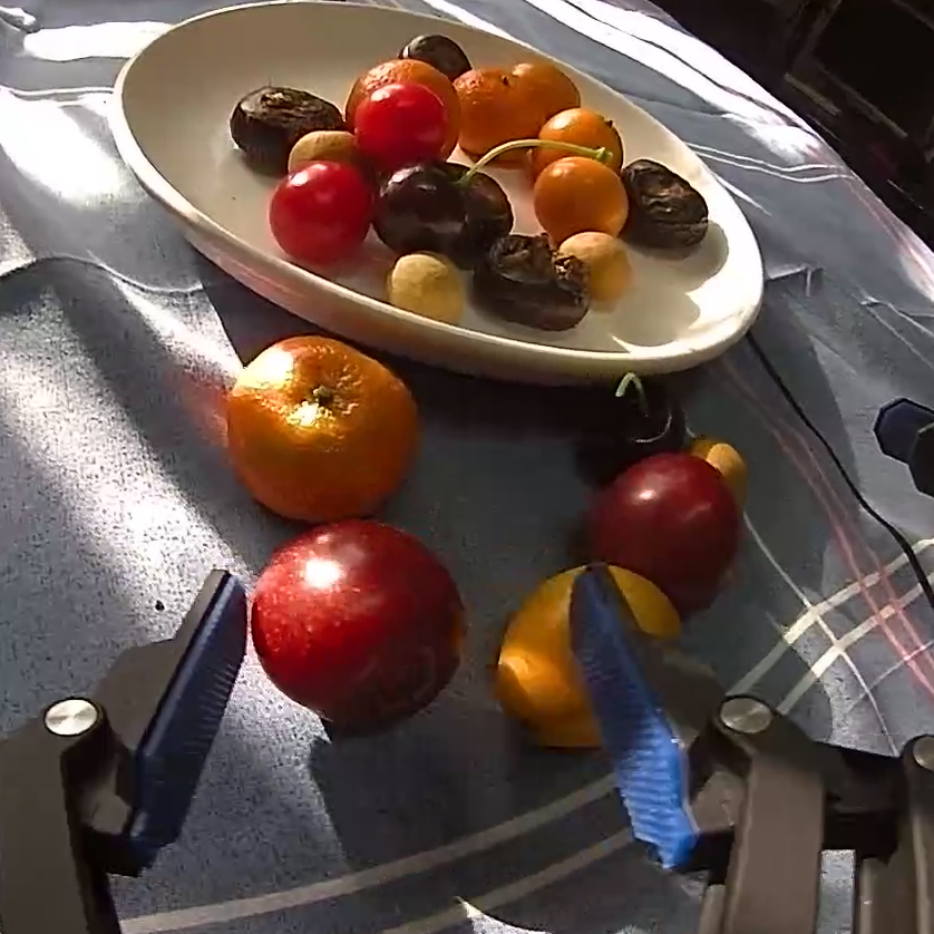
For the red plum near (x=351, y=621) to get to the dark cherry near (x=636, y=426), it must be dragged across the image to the right.
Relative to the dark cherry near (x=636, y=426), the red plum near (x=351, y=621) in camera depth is closer.
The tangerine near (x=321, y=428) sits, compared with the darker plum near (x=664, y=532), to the left in the photo.
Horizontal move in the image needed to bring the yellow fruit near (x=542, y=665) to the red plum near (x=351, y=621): left.
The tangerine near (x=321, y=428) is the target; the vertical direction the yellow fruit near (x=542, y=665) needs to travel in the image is up.
